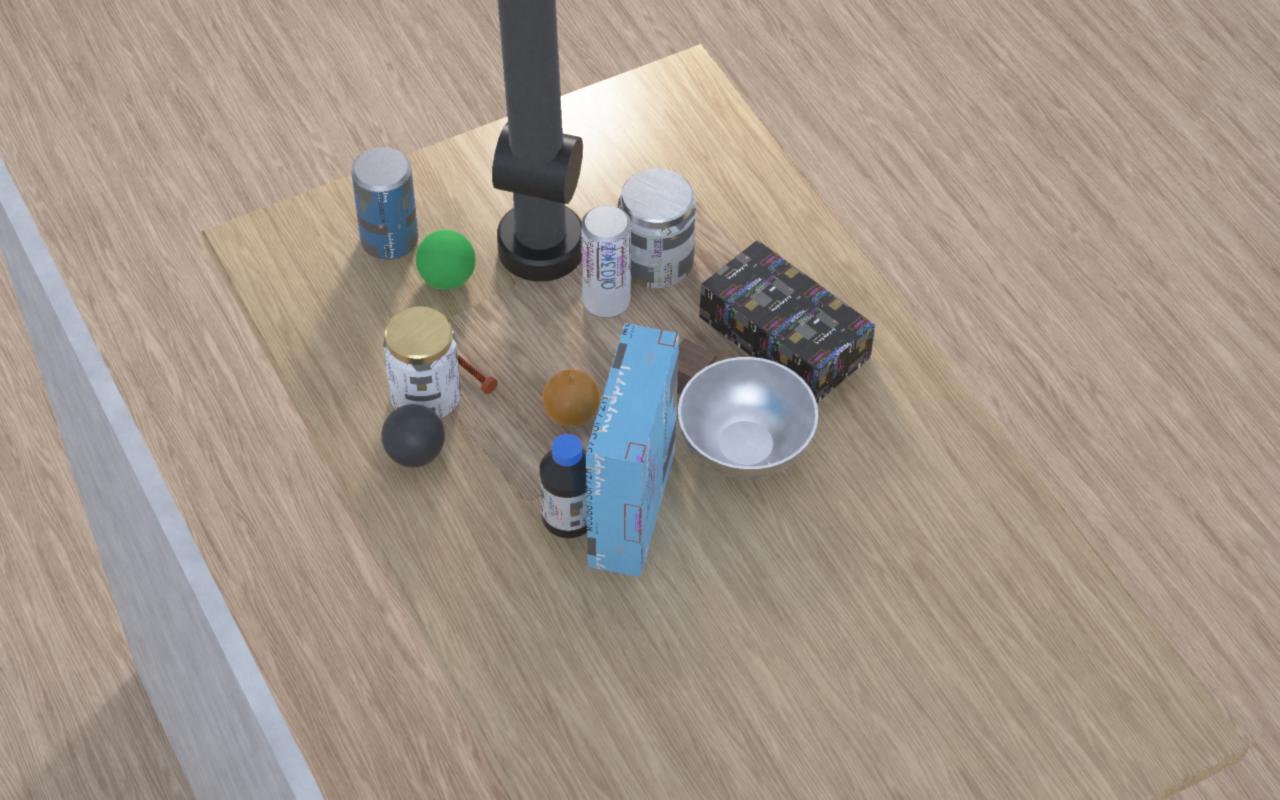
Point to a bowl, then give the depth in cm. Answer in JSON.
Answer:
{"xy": [747, 417], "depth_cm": 249.5}

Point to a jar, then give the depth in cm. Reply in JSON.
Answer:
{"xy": [422, 360], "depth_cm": 240.6}

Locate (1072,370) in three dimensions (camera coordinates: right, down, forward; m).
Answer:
(0.666, -0.045, 3.591)

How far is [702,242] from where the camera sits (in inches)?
104.31

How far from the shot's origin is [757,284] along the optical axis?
2536mm

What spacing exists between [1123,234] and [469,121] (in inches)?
43.03

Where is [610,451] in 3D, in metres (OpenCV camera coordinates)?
(-0.028, 0.049, 2.224)

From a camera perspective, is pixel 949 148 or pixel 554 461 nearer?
pixel 554 461

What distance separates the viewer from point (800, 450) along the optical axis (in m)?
2.403

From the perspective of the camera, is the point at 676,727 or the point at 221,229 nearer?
the point at 676,727

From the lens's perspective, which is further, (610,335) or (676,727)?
(610,335)

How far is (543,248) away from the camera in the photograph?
2593 mm

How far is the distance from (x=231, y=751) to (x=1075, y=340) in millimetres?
1756

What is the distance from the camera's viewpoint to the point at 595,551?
2.356 metres

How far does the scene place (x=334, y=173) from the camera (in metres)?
3.826

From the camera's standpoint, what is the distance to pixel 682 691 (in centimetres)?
229.7

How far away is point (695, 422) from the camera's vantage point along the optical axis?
8.106 ft

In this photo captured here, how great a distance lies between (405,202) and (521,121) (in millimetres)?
207

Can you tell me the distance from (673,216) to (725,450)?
26.3 cm
